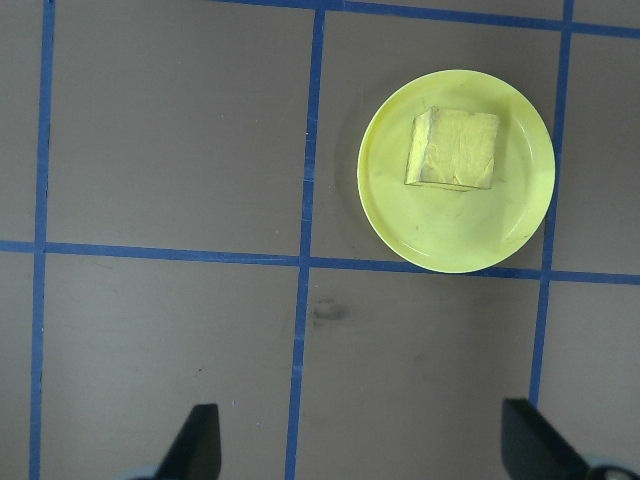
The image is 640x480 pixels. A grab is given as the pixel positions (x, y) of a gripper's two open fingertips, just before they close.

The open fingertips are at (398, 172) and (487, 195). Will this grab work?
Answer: Yes

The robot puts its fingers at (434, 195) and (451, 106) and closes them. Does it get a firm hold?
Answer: Yes

